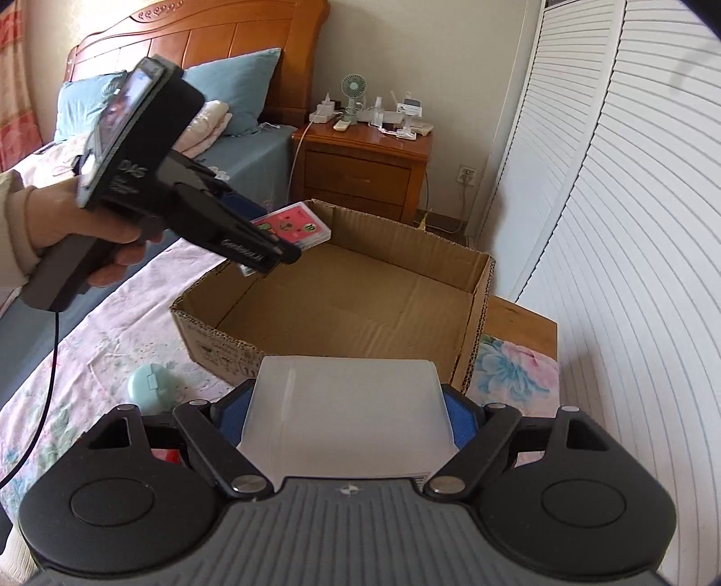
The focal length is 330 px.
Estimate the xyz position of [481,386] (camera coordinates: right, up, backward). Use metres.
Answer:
(0.141, -0.082, -0.334)

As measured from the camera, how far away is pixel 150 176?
0.143m

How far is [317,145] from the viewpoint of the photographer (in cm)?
107.0

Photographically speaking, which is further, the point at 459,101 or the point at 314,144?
the point at 459,101

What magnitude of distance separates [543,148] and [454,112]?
1.870 feet

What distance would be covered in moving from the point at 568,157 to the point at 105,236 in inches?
34.14

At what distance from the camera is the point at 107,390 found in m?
0.284

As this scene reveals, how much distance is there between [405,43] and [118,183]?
1417 mm

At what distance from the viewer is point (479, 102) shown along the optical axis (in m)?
1.151

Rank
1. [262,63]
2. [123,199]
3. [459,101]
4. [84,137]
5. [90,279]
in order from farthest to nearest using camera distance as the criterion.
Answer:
[459,101], [262,63], [84,137], [90,279], [123,199]

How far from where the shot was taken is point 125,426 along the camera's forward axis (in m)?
0.074

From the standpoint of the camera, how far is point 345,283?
411 millimetres

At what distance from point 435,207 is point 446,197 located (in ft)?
0.255

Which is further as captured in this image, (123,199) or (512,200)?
(512,200)

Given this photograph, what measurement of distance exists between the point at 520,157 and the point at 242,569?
1.322 m

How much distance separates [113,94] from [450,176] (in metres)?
1.769

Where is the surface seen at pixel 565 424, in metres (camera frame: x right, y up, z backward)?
(0.058, -0.031, -0.073)

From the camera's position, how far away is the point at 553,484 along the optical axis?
0.050 metres

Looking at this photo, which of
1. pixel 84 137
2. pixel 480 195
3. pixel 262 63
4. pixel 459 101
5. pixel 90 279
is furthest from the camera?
pixel 480 195

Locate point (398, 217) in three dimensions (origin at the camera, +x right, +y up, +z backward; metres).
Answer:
(0.183, 0.341, -1.214)

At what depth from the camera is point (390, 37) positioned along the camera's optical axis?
104.1 centimetres

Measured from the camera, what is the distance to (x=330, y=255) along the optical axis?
0.448 meters

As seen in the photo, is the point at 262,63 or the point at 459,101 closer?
the point at 262,63
